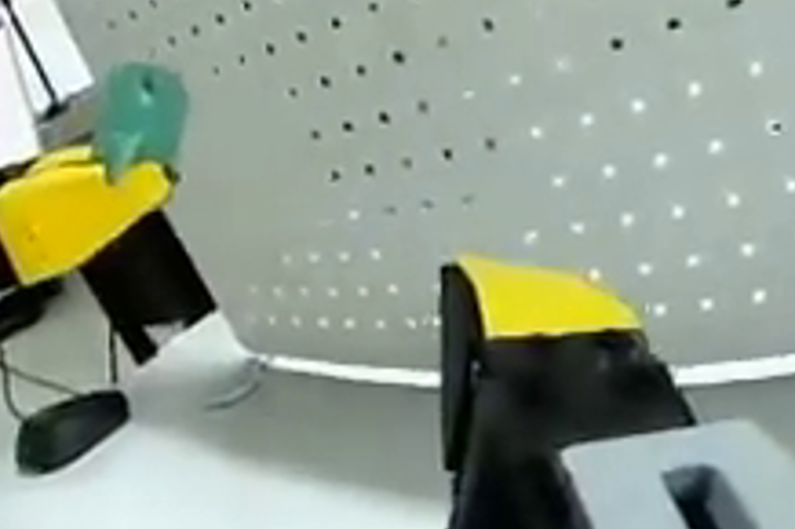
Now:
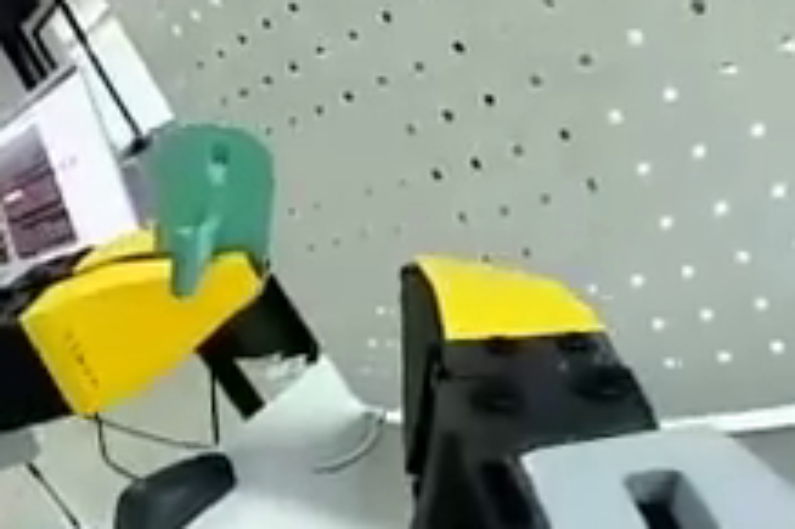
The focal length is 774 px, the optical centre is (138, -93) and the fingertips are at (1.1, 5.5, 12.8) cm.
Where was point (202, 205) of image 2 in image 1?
[131, 120]
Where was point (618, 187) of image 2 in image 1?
[505, 148]
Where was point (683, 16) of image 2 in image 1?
out of view
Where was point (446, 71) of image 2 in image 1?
[339, 39]
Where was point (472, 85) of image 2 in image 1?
[363, 53]
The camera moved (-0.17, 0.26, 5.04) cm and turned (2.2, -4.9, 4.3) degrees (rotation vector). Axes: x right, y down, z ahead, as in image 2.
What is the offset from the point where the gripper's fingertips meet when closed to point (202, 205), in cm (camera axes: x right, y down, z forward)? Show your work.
Same point in image 1: (131, 120)
Lens distortion: too large to triangulate
Estimated depth ≈ 16.1 cm
Right of the camera ≈ 1.4 cm
Down from the camera ≈ 6.6 cm
From the fingertips = (right, down, depth) − fingertips = (1.4, 6.6, 16.1) − (1.1, 5.5, 12.8) = (0.3, 1.1, 3.3) cm
Between the fingers? no
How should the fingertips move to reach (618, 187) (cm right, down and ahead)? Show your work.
Same point in image 1: (505, 148)
Lens distortion: too large to triangulate
Estimated depth ≈ 24.3 cm
Right of the camera ≈ 18.6 cm
Down from the camera ≈ 10.9 cm
From the fingertips = (right, down, depth) − fingertips = (18.6, 10.9, 24.3) − (1.1, 5.5, 12.8) = (17.5, 5.4, 11.5) cm
Between the fingers? no
